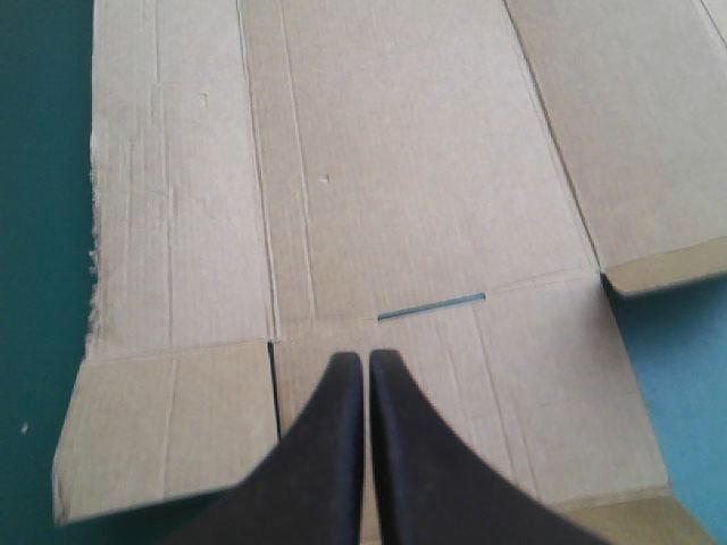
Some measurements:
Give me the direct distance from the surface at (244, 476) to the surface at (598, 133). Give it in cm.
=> about 26.2 cm
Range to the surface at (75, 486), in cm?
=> about 24.7 cm
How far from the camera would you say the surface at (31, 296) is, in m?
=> about 0.338 m
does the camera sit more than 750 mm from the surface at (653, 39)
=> no
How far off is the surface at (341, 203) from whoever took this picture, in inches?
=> about 13.0 in
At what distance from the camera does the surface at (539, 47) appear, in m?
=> about 0.353 m
